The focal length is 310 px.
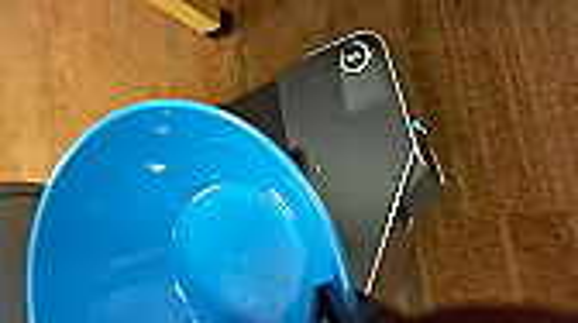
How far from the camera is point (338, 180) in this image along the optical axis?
545 mm

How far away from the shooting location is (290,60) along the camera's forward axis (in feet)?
3.096

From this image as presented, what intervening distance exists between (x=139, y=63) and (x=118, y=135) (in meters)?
1.316

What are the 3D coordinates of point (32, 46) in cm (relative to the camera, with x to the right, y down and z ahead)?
(-147.6, -66.8, 178.4)

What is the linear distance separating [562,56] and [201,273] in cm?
81.6

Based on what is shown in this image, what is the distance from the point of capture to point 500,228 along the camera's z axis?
2.242ft

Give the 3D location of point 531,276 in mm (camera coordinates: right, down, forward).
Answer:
(516, 245, 658)

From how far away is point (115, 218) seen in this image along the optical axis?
187mm

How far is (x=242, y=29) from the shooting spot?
1.036 meters

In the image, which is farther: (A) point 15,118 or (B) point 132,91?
(A) point 15,118

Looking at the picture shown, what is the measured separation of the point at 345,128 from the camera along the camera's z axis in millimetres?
553

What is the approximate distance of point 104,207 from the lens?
18.4 centimetres

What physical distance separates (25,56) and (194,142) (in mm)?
2309

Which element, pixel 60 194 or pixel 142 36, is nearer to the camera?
pixel 60 194

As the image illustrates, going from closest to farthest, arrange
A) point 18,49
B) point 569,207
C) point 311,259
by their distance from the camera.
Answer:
point 311,259, point 569,207, point 18,49

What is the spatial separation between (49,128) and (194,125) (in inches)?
76.54

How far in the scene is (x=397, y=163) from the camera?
19.55 inches

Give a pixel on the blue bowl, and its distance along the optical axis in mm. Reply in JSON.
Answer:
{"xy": [173, 231], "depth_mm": 206}
